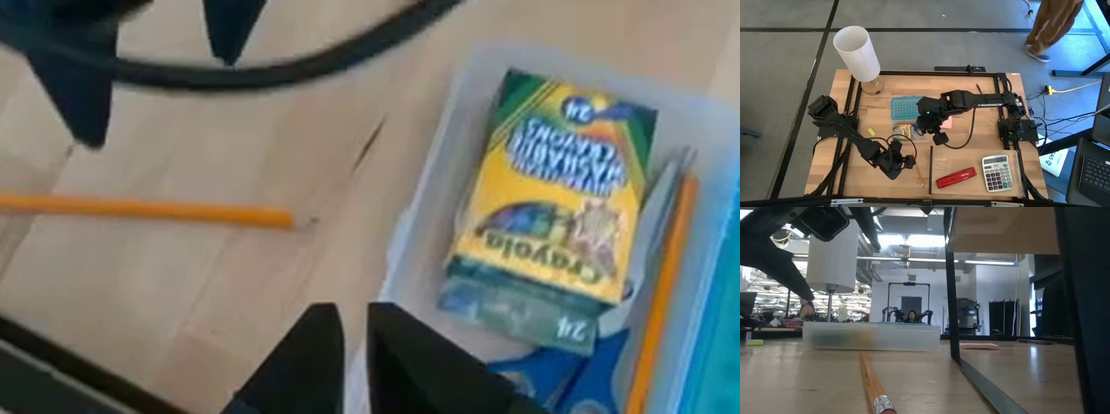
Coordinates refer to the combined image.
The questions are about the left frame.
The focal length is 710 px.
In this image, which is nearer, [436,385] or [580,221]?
[436,385]

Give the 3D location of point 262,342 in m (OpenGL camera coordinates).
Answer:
(-0.053, -0.066, -0.337)

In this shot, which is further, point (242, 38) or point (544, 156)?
point (544, 156)

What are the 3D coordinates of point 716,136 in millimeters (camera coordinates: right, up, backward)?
(173, 35, -375)

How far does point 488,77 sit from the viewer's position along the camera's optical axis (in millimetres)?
377

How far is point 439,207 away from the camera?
1.167ft

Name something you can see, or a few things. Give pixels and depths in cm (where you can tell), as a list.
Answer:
- yellow-green crayon box (552, 192): 32.2 cm
- clear plastic case (712, 125)

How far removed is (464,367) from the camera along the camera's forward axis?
0.084 m

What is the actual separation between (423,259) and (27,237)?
201 mm

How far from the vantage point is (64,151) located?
35.7 cm

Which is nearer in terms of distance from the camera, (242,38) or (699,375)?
(242,38)

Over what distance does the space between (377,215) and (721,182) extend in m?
0.161

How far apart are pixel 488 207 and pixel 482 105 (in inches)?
2.89

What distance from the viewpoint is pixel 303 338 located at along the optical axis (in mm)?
92

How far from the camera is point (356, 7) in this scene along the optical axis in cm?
38.6

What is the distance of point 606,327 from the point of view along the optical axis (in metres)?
0.335

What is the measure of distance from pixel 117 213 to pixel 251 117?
3.36 inches

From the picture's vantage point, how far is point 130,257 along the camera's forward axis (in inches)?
13.55
